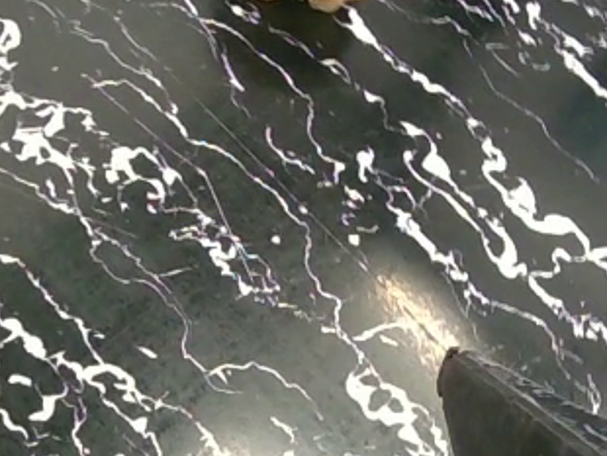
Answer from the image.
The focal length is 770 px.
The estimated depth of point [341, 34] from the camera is 526 mm.
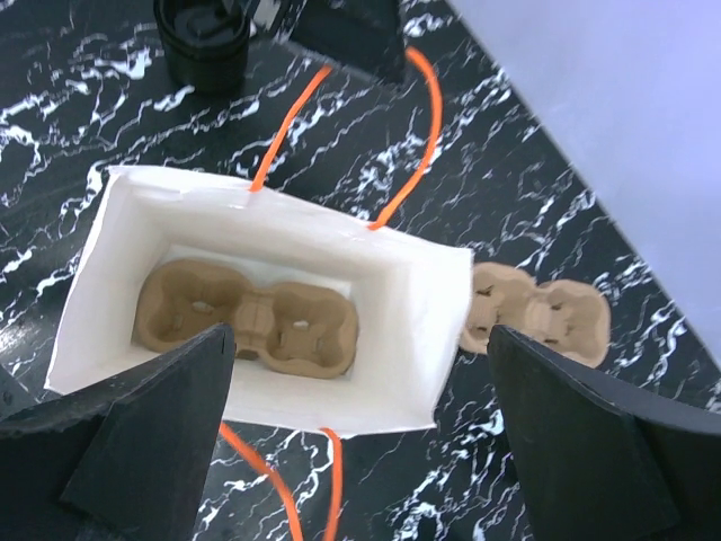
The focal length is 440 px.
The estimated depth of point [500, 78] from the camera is 639 mm.
